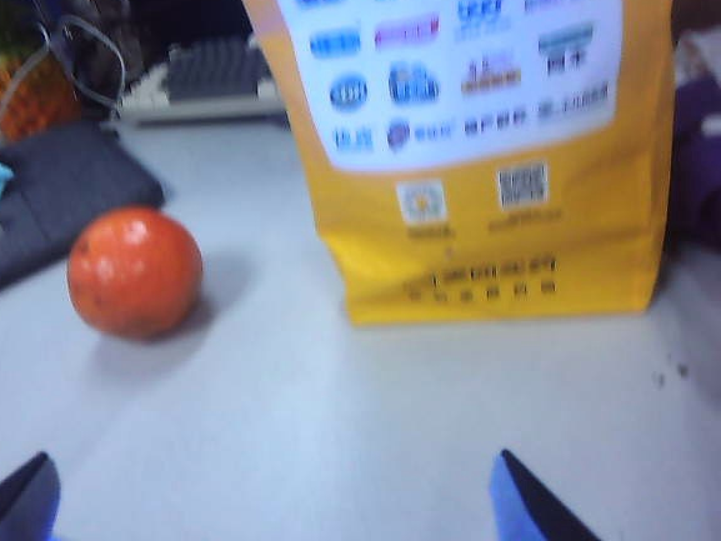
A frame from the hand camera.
Distance from the jaw tips to the bag located at 471,129 along the approach axis? No need to be exact. 6 in
Should the hand be moved left or right to match up with the bag located at 471,129? right
